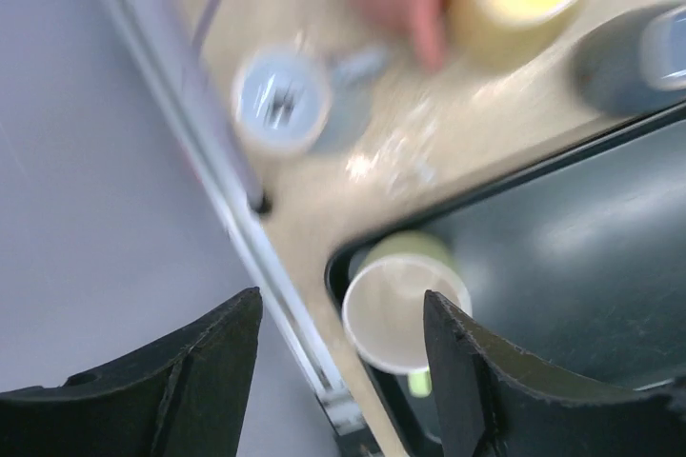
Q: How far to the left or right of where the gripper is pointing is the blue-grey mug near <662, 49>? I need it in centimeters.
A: 16.8 right
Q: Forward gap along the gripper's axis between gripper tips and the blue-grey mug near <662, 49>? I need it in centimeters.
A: 13.6
